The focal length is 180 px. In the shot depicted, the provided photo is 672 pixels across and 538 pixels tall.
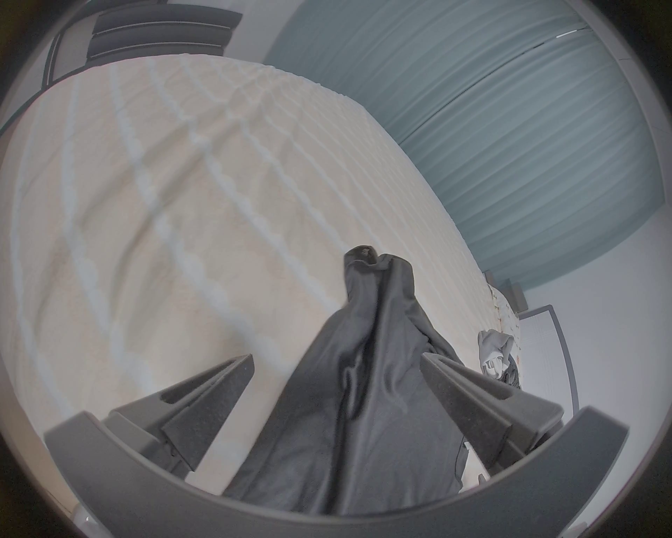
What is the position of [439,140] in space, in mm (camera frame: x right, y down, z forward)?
(748, -916, 1018)

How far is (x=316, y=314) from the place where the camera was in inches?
6.53

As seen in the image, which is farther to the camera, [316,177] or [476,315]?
[476,315]

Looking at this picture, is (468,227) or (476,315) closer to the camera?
(476,315)

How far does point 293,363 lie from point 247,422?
57mm

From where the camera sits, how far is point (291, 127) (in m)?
0.270

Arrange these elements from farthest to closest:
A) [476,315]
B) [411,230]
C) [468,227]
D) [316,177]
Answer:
[468,227] → [476,315] → [411,230] → [316,177]

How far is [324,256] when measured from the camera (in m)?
0.200

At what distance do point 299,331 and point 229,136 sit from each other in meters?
0.241

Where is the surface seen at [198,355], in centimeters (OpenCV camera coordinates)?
(-9.0, 5.8, 9.5)

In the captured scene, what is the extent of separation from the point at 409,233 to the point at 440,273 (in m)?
0.144

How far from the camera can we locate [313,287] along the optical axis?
17.6cm

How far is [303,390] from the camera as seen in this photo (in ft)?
0.415

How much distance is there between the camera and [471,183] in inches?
42.05

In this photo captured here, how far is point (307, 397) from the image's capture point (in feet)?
0.412

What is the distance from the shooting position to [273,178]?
0.196 metres

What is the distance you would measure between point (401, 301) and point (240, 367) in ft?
0.661

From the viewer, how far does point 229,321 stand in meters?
0.117

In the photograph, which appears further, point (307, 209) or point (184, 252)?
point (307, 209)

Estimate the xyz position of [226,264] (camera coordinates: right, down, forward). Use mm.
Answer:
(-86, -3, 131)

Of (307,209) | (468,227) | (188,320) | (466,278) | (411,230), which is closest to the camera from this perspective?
(188,320)

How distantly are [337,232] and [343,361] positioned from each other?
0.152m

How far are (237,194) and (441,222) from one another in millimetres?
804
